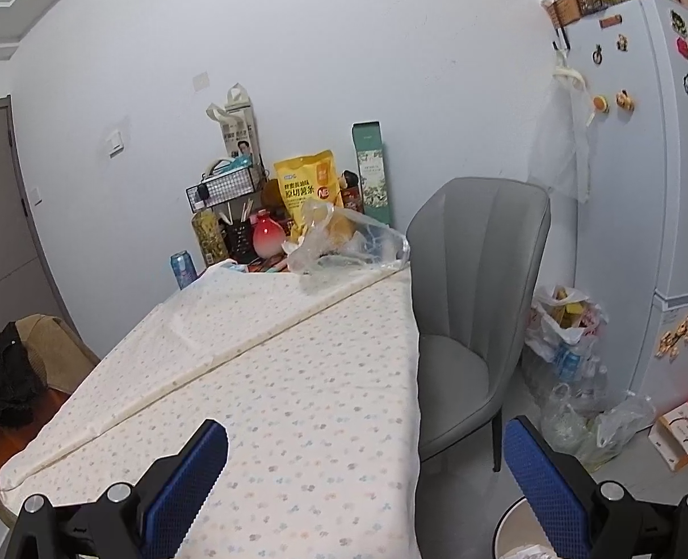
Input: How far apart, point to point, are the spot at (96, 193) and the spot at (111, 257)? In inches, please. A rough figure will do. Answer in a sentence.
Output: The straight-line distance between the spot at (96, 193) and the spot at (111, 257) is 13in.
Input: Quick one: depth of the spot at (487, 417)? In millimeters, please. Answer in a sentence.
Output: The spot at (487, 417) lies at roughly 728mm from the camera.
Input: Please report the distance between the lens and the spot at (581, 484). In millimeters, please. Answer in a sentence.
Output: The distance from the camera to the spot at (581, 484) is 61mm.
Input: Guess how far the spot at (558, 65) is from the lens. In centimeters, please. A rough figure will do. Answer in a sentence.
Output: The camera is separated from the spot at (558, 65) by 89cm.
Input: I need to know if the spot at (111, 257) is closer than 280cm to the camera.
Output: Yes
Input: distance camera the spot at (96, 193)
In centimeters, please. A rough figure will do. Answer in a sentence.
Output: The distance from the camera to the spot at (96, 193) is 131cm.
